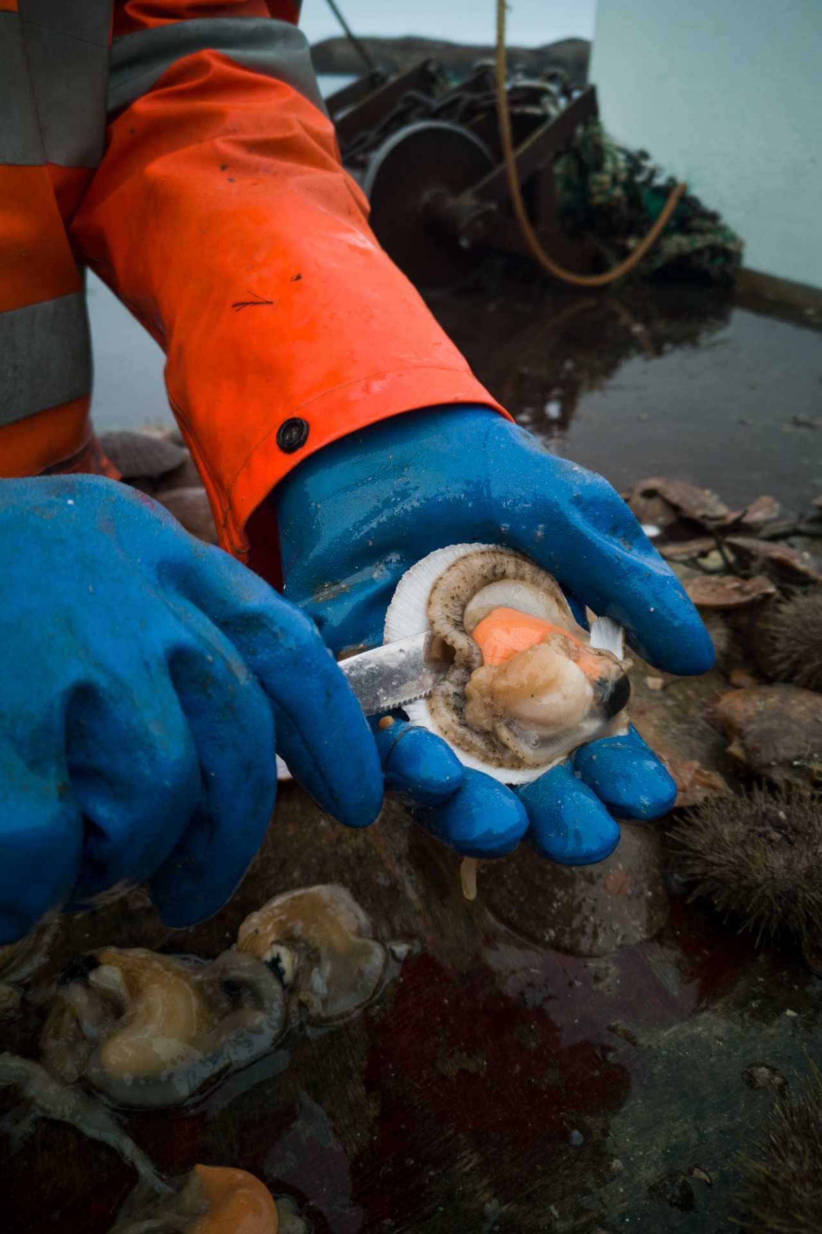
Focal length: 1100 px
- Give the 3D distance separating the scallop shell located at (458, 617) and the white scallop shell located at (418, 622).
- Somewhere around 2.1cm.
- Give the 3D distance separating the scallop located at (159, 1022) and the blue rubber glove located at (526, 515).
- Somewhere around 28.5cm.
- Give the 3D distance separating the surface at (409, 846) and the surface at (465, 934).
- Somewhere around 6.4cm.
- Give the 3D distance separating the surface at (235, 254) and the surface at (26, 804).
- Somewhere around 31.9cm.
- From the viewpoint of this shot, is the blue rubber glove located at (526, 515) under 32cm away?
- No
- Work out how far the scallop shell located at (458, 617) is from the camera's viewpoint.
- The scallop shell located at (458, 617) sits about 52.5cm away.
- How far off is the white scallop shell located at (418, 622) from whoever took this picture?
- Somewhere near 51.8cm.
